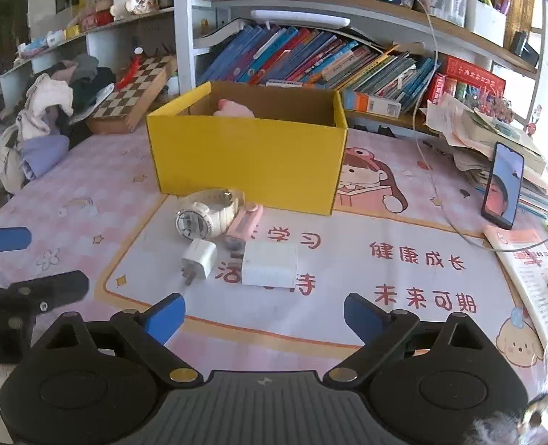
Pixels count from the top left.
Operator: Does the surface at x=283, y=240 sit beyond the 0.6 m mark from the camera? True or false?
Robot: false
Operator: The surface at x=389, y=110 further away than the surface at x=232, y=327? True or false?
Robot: true
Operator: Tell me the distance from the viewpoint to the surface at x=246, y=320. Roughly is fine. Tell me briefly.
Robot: The camera is 0.23 m from the surface at x=246, y=320.
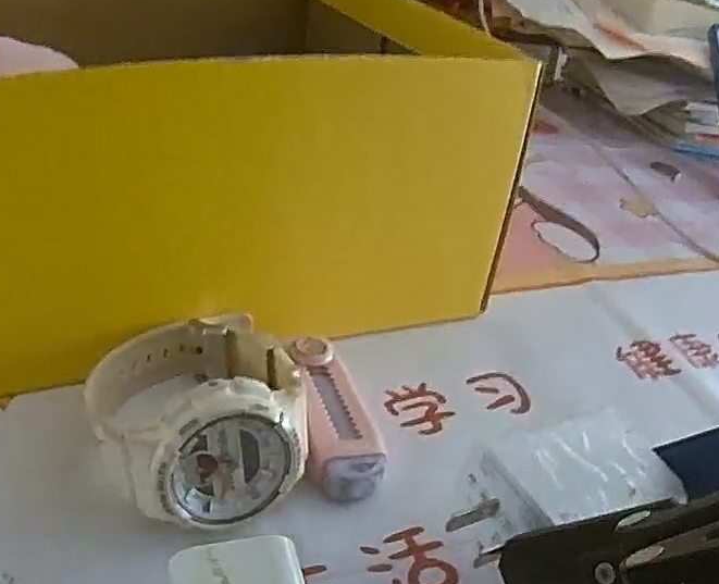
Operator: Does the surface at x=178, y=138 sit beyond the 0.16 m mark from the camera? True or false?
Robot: true
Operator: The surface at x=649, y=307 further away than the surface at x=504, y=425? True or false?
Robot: true
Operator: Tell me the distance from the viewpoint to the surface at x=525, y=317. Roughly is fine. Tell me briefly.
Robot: The camera is 0.37 m from the surface at x=525, y=317.
